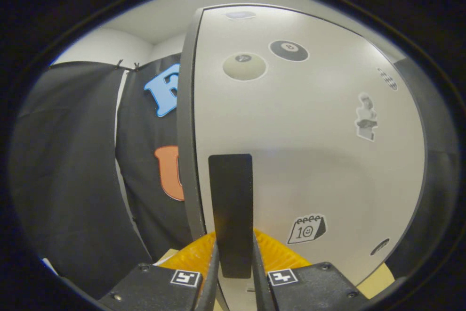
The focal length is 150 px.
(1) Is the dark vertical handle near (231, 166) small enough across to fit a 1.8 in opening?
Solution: yes
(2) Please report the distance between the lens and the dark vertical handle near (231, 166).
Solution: approximately 107 mm
